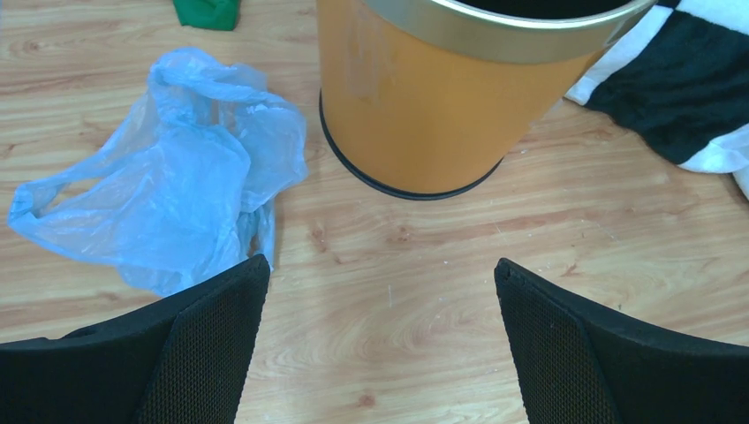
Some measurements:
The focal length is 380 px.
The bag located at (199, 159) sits 9.1 in from the gripper's fingertips.
